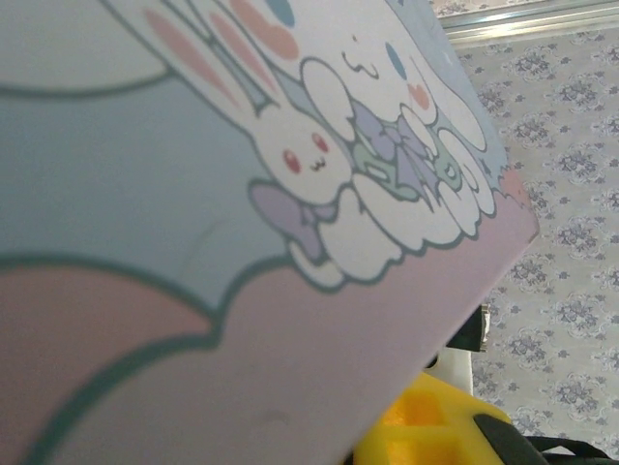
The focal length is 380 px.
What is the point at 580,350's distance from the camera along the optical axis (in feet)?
1.793

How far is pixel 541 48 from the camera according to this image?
0.628 metres

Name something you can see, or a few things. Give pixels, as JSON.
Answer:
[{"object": "tin", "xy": [242, 242]}]

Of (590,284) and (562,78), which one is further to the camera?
(562,78)

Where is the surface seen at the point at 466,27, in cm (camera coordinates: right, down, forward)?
(26.8, -36.0, 65.9)

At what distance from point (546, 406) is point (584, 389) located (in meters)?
0.056

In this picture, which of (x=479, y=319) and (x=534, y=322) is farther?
(x=534, y=322)

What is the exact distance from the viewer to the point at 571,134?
1.947ft

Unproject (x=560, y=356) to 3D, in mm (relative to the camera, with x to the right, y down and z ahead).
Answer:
(364, 183, 554)

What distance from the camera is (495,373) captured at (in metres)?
0.580

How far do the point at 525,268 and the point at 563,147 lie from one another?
20.1 cm

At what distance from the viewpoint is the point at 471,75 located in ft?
2.183

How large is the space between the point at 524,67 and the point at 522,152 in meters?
0.150

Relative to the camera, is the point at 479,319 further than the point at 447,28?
No

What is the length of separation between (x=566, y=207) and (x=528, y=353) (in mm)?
230

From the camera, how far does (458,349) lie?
0.597 ft

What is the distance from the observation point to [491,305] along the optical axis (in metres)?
0.597

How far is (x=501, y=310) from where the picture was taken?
1.940 ft
